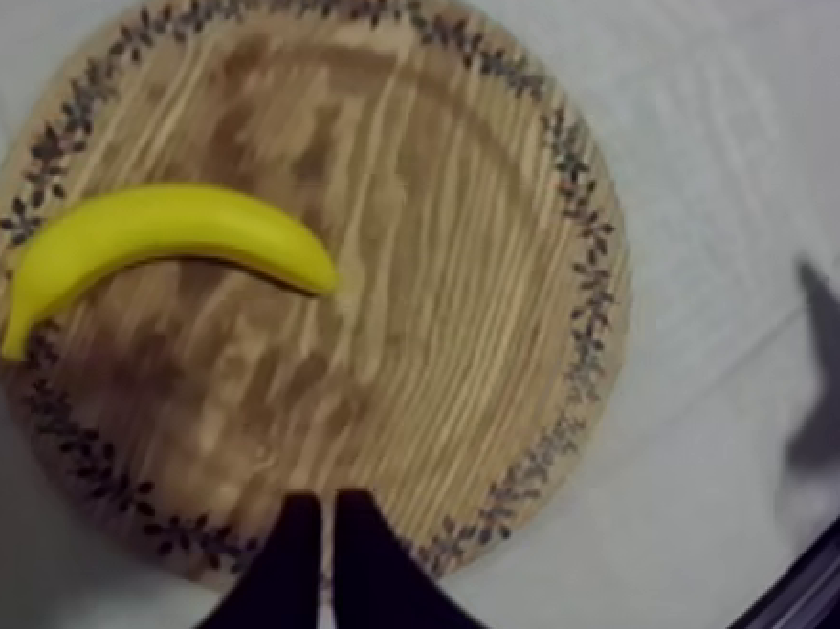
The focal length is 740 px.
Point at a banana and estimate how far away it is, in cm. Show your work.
Location: (154, 220)
Endpoints: (11, 288), (301, 224)
Span in pixels = √((301 - 11)² + (288 - 224)²) = 297 px
Real span ≈ 12.6 cm
Depth = focal length · real span / span in pixels = 740 · 12.6 / 297 = 31.4 cm
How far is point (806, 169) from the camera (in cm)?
35.6
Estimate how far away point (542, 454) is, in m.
0.333
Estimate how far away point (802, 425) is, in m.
0.348
